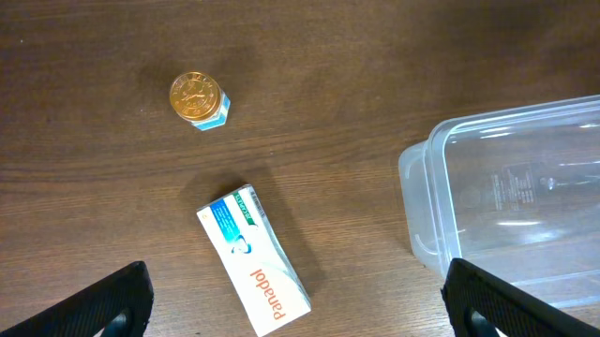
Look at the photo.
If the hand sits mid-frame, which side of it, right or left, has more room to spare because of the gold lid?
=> right
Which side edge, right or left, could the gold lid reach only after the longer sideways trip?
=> right
